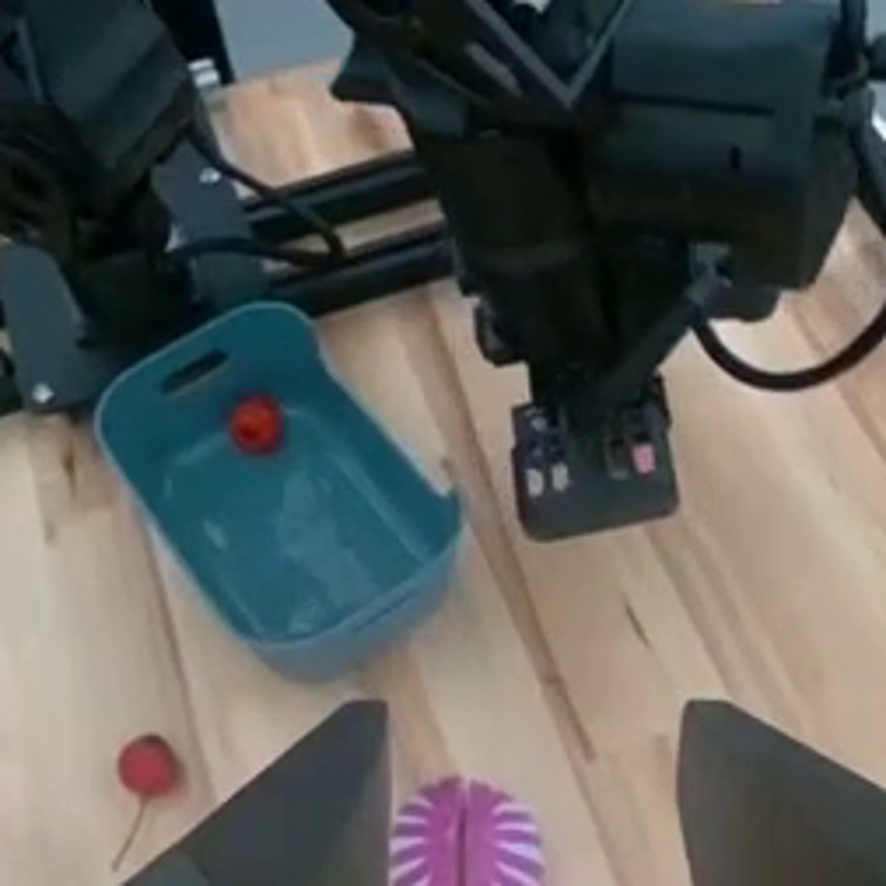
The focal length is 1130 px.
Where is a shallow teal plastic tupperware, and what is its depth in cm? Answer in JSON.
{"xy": [306, 530], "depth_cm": 50.2}
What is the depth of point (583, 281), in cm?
37.4
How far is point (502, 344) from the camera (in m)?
0.417
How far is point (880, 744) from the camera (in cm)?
44.3
